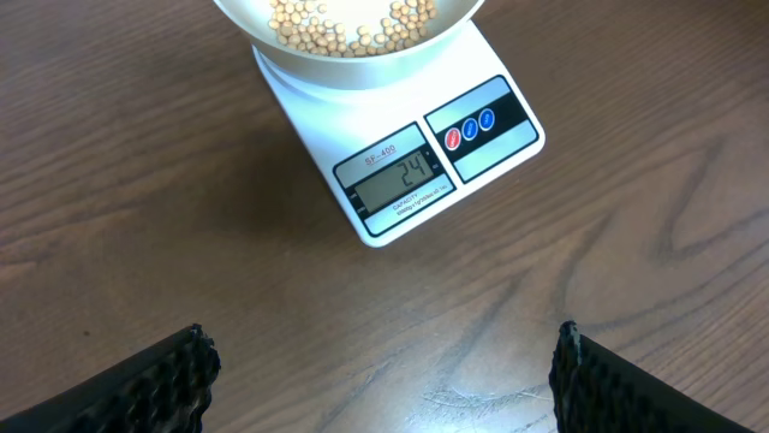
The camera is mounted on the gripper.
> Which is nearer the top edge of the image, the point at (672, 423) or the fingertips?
The fingertips are closer to the top edge than the point at (672, 423).
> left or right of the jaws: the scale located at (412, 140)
Right, I think.
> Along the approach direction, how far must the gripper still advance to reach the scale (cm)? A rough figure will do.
The scale is 19cm ahead.
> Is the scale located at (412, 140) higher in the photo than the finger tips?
Yes.
